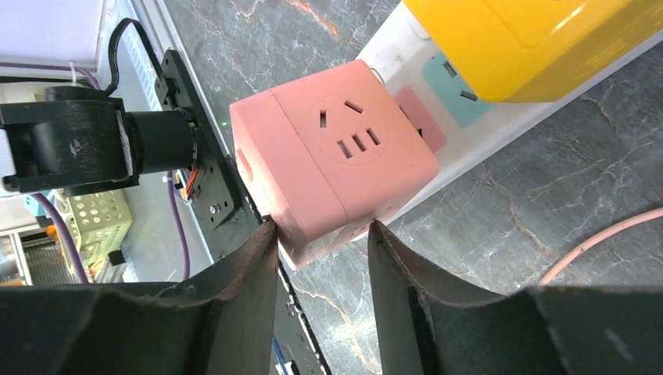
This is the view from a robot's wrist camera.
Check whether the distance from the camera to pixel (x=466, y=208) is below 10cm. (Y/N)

N.

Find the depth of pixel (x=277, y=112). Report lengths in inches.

5in.

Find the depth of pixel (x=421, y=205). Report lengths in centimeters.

20cm.

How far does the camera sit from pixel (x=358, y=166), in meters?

0.12m.

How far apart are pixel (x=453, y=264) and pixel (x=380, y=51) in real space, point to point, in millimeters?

122mm.

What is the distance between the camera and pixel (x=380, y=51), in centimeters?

16cm.

